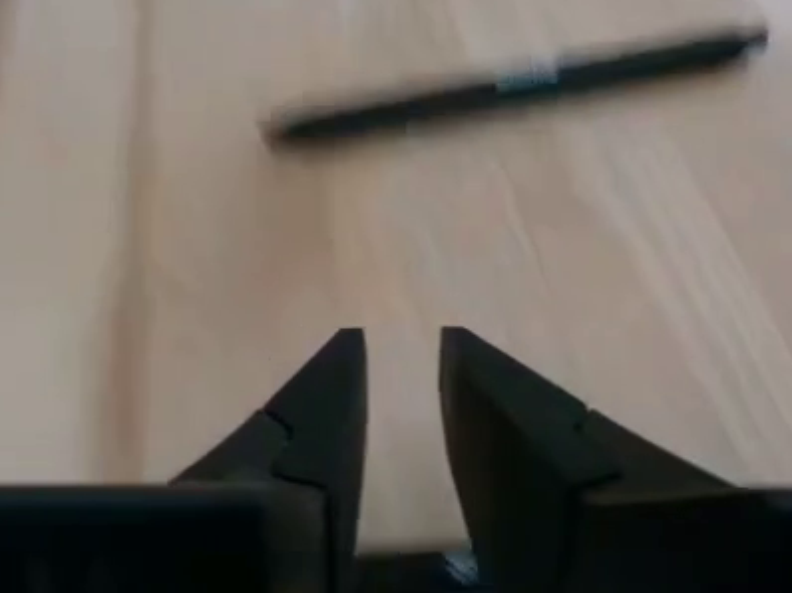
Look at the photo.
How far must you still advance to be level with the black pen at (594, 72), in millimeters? 89 mm
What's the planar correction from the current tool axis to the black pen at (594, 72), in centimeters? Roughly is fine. 6 cm right / 4 cm up
